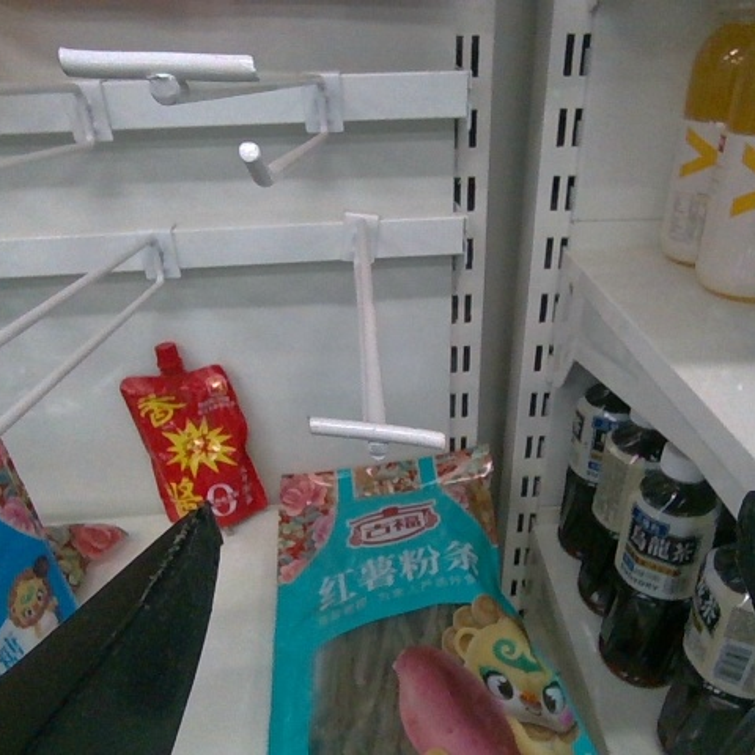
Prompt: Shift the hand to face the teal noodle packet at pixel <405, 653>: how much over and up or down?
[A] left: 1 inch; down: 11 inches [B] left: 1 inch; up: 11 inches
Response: [A]

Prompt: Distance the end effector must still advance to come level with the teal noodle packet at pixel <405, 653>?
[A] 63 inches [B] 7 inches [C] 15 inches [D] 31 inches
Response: [B]

